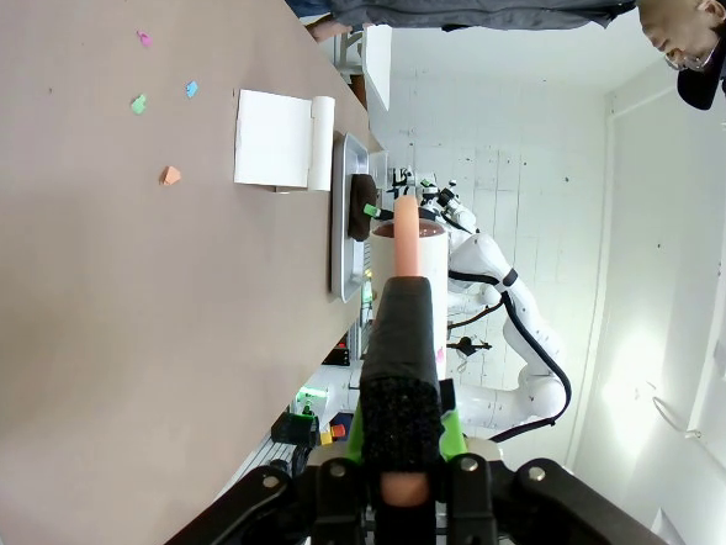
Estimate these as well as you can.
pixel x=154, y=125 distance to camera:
0.30 meters.
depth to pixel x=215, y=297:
0.43 meters.
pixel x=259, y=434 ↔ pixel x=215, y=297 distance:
0.23 meters.
